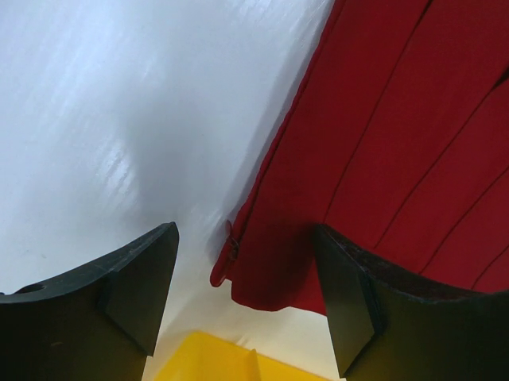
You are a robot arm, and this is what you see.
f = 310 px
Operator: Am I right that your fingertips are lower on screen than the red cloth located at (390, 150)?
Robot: yes
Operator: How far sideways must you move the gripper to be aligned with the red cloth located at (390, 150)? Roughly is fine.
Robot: 0.07m right
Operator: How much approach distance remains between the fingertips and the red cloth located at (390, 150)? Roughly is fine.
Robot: 0.03m
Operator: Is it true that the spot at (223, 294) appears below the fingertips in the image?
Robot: yes
